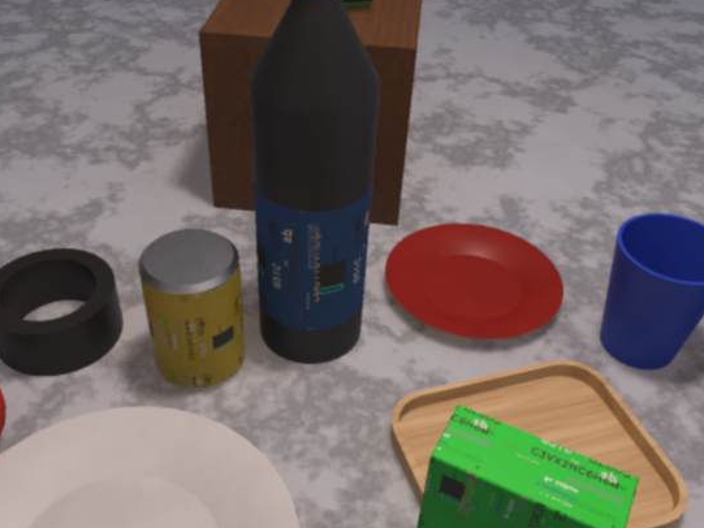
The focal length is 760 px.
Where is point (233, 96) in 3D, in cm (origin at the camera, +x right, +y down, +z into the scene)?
(-11.0, -15.6, 70.7)

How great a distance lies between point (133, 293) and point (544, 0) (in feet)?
2.991

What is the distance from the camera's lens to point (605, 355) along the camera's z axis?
2.143ft

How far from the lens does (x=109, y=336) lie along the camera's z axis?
0.621 meters

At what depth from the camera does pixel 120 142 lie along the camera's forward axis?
2.891 feet

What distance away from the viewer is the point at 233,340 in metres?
0.586

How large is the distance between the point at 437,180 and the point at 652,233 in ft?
0.881

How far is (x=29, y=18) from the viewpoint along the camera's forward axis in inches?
44.95

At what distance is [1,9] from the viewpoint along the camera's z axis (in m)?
1.164

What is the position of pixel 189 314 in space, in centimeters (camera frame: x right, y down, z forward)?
(-11.7, 3.6, 54.4)

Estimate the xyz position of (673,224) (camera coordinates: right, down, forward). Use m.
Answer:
(0.262, -0.032, 0.633)

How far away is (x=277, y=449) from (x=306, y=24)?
0.986 feet

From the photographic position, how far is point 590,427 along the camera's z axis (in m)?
0.589

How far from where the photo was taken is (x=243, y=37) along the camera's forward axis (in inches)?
26.32

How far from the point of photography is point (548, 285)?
700mm
